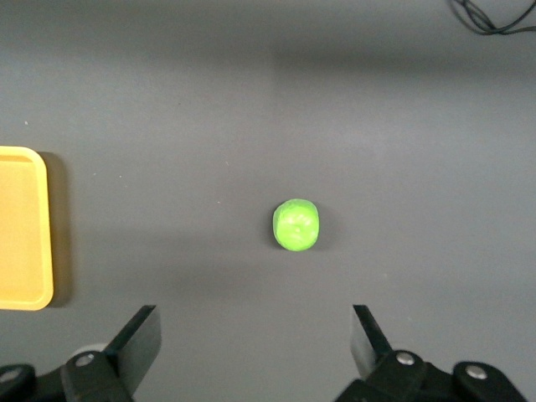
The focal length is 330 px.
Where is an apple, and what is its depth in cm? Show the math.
Position in the image: (296, 225)
Endpoints: (296, 198), (296, 251)
Size in pixels = 251 - 198 = 53 px
Real size ≈ 7.6 cm
Distance = focal length · real size / size in pixels = 330 · 7.6 / 53 = 47.3 cm
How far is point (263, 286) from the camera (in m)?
0.536
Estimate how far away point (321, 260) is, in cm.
52.6
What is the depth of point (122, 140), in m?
0.512
